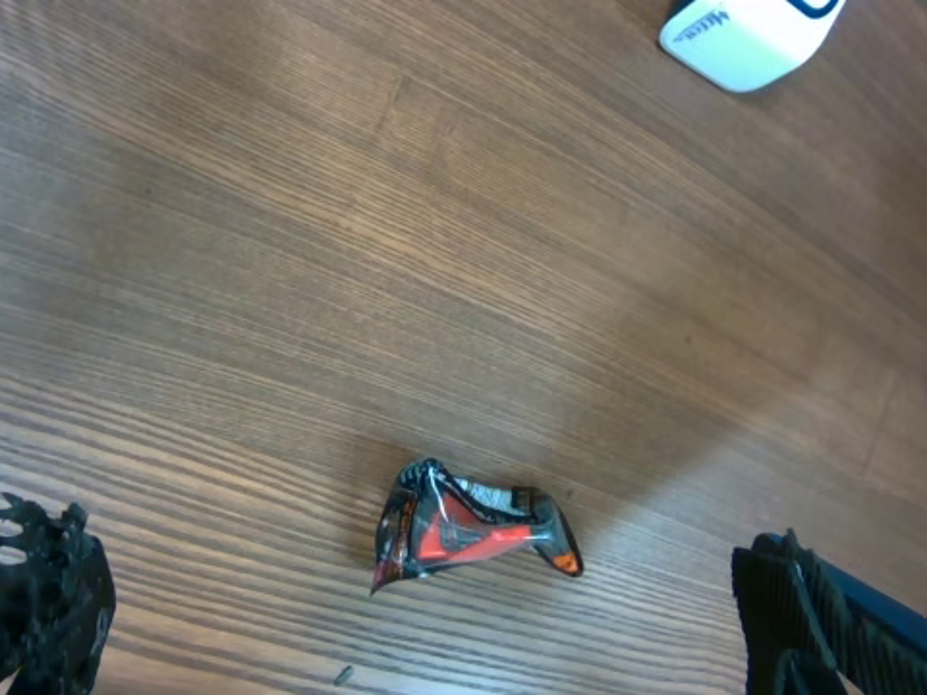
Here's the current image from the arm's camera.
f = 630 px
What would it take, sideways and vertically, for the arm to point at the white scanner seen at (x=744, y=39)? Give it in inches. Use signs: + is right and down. (7.7, -3.0)
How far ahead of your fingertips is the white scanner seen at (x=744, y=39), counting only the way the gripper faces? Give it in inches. 14.3
